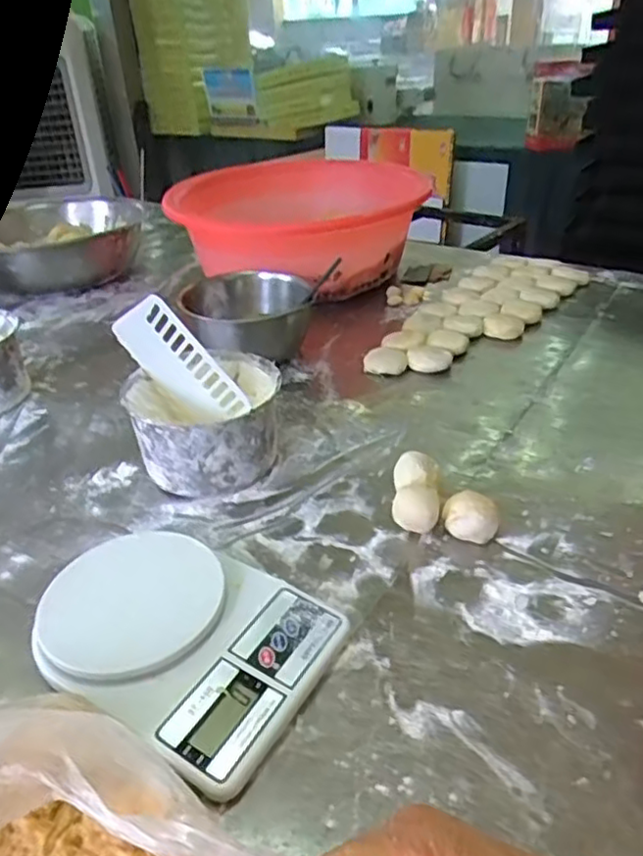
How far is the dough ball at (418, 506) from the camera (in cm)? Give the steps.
Opposite edges: (416, 483), (416, 534)
Physical size ≈ 4.5 cm
Size in pixels = 534 - 483 = 51 px
Focal length ≈ 650 px
Distance = focal length × physical size / size in pixels = 650 × 4.5 / 51 = 57.4 cm
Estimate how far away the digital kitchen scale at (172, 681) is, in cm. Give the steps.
Opposite edges: (68, 563), (292, 720)
Physical size ≈ 19.9 cm
Size in pixels = √((292 - 68)² + (720 - 563)²) = 274 px
Distance = focal length × physical size / size in pixels = 650 × 19.9 / 274 = 47.2 cm
